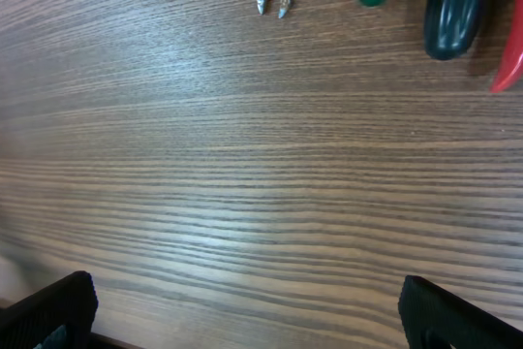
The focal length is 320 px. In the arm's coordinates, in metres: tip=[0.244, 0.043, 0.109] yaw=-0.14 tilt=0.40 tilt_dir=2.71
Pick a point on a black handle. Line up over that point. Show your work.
Black handle: pixel (450, 24)
Going straight down, the gripper lands at: (319, 172)
Gap right in the image ≈ 0.056 m
Gap up in the image ≈ 0.083 m
Image right, in the arm's axes = (cos(yaw), sin(yaw)) = (cos(-0.14), sin(-0.14)) = (0.990, -0.140)
Image up, in the arm's axes = (-sin(yaw), cos(yaw)) = (0.140, 0.990)
Move = gap right · image right + gap up · image up = 0.056 · (0.990, -0.140) + 0.083 · (0.140, 0.990) = (0.067, 0.074) m
New position = tip + move = (0.244, 0.043) + (0.067, 0.074) = (0.311, 0.117) m
Distance to move = √(0.067² + 0.074²) = 0.100 m
Lined up before the move (within 0.02 m)? 0.100 ≥ 0.02, so no
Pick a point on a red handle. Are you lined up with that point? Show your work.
Red handle: pixel (521, 44)
Going straight down, the gripper lands at: (319, 172)
Gap right in the image ≈ 0.084 m
Gap up in the image ≈ 0.075 m
Image right, in the arm's axes = (cos(yaw), sin(yaw)) = (cos(-0.14), sin(-0.14)) = (0.990, -0.140)
Image up, in the arm's axes = (-sin(yaw), cos(yaw)) = (0.140, 0.990)
Move = gap right · image right + gap up · image up = 0.084 · (0.990, -0.140) + 0.075 · (0.140, 0.990) = (0.094, 0.062) m
New position = tip + move = (0.244, 0.043) + (0.094, 0.062) = (0.338, 0.105) m
Distance to move = √(0.094² + 0.062²) = 0.113 m
Lined up (within 0.02 m)? 0.113 ≥ 0.02, so no
